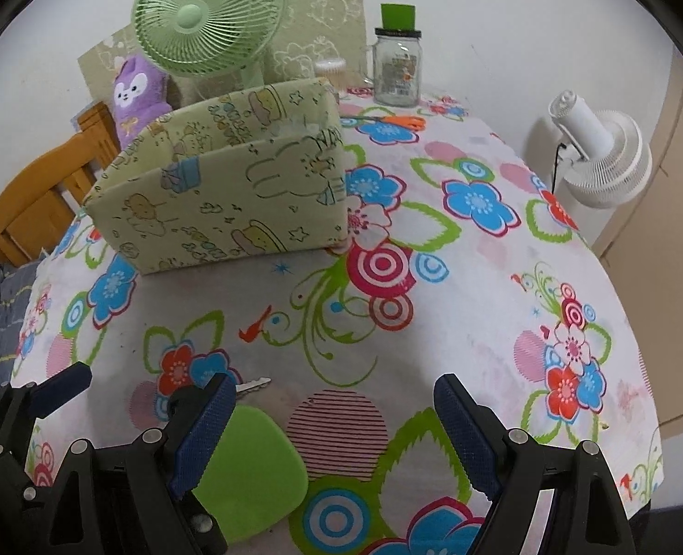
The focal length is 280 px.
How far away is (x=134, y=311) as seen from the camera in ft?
0.655

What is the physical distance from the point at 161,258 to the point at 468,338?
241 millimetres

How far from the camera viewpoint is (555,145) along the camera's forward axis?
591 millimetres

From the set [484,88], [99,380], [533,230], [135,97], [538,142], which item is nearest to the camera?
[99,380]

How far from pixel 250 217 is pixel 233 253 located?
0.042 meters

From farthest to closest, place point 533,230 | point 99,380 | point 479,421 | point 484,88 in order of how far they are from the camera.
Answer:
point 484,88 → point 533,230 → point 99,380 → point 479,421

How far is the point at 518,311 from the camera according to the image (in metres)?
0.179

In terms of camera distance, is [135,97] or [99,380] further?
[135,97]

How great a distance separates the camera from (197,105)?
23.1cm

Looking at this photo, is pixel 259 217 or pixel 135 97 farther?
pixel 135 97

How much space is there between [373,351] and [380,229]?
4.07 inches

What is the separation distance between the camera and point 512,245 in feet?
0.708

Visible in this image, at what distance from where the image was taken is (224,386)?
0.098 metres

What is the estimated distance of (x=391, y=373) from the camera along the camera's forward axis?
0.161m

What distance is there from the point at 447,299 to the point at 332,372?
94mm

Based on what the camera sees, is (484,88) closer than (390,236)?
No

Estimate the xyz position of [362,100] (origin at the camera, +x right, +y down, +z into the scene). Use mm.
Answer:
(39, -313, 431)

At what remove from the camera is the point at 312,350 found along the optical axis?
17.3cm

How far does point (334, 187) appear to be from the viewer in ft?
0.562

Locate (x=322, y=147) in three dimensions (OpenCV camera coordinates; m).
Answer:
(-0.010, -0.073, 0.148)

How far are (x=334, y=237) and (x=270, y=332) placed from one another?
82 mm

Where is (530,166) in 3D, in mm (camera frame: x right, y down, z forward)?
(560, -342, 663)

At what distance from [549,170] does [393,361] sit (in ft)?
2.920
